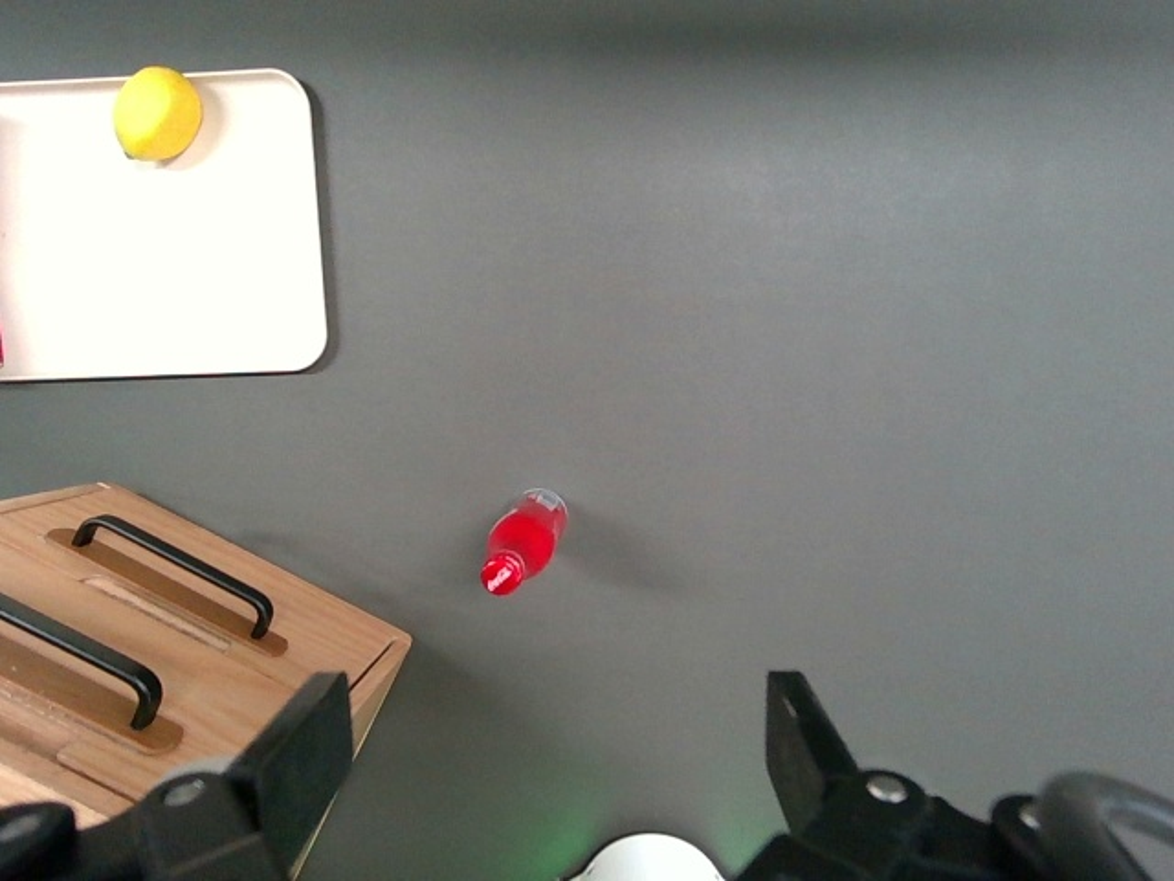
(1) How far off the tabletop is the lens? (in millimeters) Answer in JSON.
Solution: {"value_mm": 643}
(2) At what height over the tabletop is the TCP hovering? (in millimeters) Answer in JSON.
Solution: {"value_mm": 495}
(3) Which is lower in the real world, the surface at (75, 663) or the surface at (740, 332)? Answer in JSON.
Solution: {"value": "surface at (740, 332)"}
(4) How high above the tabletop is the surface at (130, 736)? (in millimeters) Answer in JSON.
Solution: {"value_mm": 284}
